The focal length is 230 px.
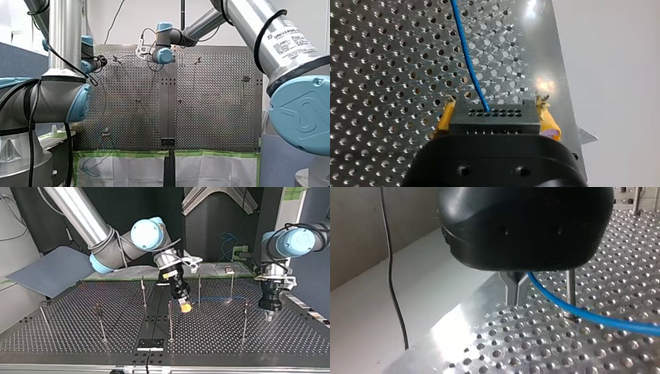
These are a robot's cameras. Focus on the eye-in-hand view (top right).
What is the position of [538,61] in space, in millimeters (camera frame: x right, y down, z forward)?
(59, -53, 321)

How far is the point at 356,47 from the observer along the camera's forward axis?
0.970 ft

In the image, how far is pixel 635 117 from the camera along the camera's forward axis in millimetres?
356

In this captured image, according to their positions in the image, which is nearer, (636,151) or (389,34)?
(389,34)

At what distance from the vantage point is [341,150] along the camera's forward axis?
305mm

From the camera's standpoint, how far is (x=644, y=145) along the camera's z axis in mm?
364

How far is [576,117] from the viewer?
13.53 inches

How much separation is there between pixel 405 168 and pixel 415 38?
0.17 metres

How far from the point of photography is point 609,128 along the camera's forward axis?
353 millimetres

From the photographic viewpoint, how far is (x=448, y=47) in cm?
30.7

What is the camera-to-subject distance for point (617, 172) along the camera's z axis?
0.36 metres

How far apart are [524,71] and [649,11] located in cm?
20.8

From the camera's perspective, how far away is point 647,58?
350 millimetres

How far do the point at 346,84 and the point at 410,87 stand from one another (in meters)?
0.08

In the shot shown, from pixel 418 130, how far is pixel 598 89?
260mm

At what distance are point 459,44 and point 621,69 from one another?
23.8cm

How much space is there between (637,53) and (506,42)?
197mm

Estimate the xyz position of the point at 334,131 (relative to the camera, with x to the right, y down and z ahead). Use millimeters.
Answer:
(-207, 40, 302)

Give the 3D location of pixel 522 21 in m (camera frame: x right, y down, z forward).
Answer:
(0.035, -0.105, 0.314)
